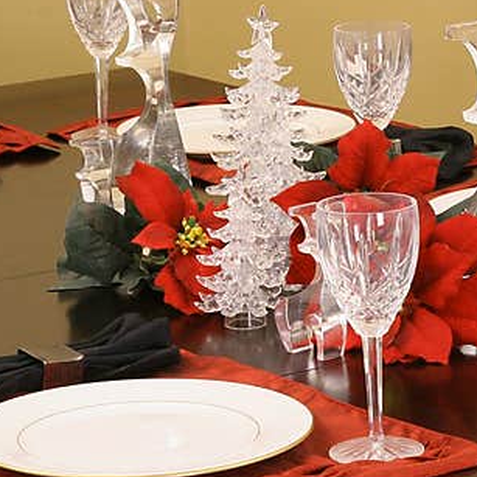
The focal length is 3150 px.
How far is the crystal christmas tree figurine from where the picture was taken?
I'd say 271 cm.
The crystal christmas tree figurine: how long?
Approximately 28 cm.
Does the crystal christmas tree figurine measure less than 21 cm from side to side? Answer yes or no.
Yes
